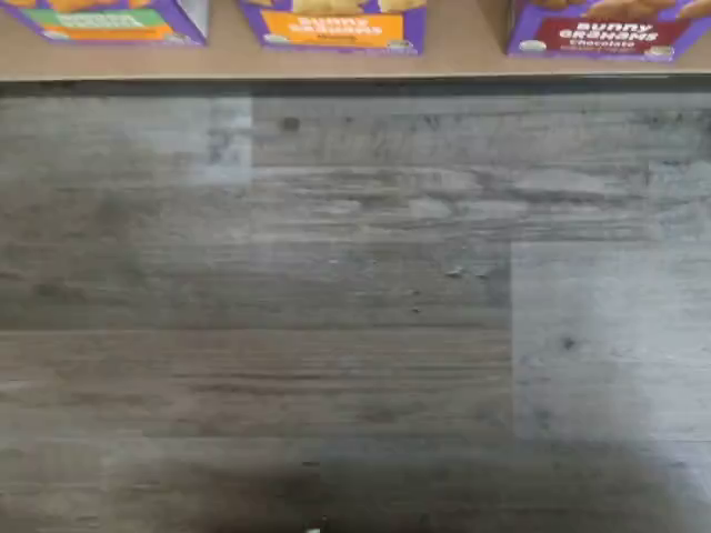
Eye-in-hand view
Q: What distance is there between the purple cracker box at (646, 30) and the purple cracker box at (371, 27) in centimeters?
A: 20.3 centimetres
